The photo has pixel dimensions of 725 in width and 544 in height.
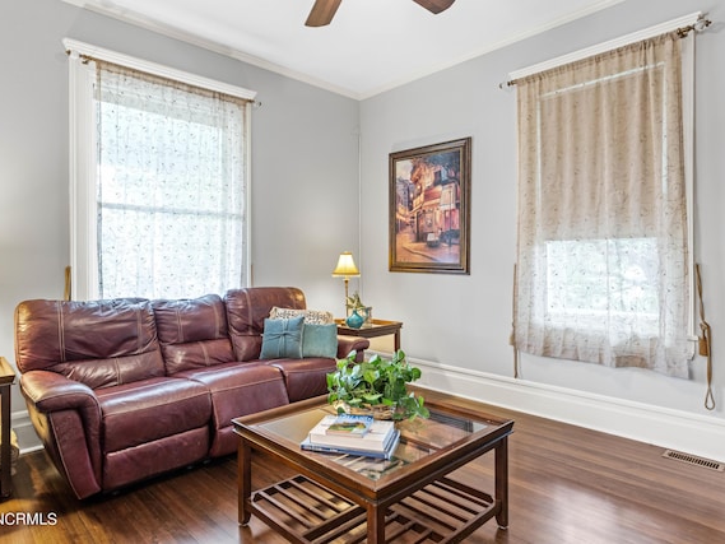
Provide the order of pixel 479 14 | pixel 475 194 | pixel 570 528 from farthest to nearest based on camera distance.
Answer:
1. pixel 475 194
2. pixel 479 14
3. pixel 570 528

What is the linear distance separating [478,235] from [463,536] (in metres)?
2.67

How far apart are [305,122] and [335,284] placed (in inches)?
64.3

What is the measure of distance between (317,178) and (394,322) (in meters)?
1.61

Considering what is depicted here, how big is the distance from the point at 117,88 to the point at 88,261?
1243 mm

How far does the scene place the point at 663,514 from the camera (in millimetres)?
2223

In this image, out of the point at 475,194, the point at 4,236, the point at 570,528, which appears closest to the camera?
the point at 570,528

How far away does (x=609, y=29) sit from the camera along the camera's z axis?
10.7 feet

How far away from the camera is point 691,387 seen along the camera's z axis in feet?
9.78

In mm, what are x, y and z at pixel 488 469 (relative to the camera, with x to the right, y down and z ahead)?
(718, 1127, 2692)

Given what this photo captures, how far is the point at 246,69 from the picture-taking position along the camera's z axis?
405cm

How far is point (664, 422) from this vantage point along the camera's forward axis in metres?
3.07

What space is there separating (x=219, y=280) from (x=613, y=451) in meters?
3.06

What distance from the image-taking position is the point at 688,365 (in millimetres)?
2976

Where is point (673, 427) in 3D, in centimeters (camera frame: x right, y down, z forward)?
(198, 99, 303)

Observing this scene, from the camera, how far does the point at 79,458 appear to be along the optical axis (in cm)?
216

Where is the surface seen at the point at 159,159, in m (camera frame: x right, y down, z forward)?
(-1.52, -0.84, 3.47)

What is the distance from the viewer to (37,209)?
297 cm

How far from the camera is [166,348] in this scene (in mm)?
3140

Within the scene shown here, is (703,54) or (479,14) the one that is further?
(479,14)

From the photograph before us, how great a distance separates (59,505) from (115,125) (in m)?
2.41

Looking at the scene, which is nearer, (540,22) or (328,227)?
(540,22)

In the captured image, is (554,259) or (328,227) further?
(328,227)
